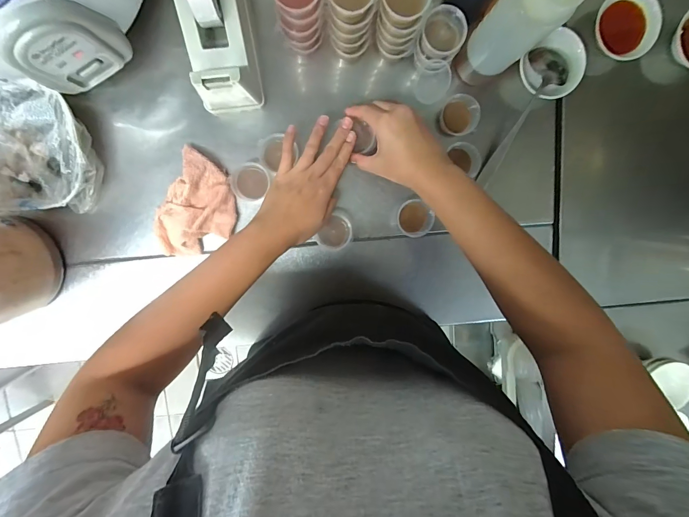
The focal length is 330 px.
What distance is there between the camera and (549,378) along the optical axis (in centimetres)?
29.7

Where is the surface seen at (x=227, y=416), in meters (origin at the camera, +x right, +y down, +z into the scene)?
(-0.071, 0.096, 0.204)

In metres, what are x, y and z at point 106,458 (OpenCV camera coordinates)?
(-0.165, 0.139, 0.233)

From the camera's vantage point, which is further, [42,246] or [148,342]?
[42,246]

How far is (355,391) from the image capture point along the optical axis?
235 millimetres

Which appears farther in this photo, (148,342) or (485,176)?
(485,176)

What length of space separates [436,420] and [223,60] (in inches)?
16.85

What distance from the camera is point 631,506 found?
0.190 metres

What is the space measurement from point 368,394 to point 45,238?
48.8 centimetres

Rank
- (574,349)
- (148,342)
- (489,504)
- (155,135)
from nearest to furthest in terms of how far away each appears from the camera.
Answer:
(489,504), (574,349), (148,342), (155,135)

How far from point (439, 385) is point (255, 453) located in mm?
131

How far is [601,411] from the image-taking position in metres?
0.256

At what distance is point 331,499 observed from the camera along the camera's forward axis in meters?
0.173

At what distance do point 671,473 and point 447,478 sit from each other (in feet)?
0.447

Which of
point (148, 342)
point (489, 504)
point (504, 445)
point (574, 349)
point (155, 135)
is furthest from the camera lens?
point (155, 135)

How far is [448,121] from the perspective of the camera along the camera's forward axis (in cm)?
46.3

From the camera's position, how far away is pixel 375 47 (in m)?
0.434

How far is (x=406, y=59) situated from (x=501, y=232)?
290mm

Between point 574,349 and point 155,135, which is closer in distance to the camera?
point 574,349

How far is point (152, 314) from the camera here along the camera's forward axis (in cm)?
34.0

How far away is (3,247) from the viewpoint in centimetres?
38.0

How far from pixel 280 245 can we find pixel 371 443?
0.244 metres

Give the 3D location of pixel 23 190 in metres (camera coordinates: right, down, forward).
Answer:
(-0.407, -0.086, 0.424)
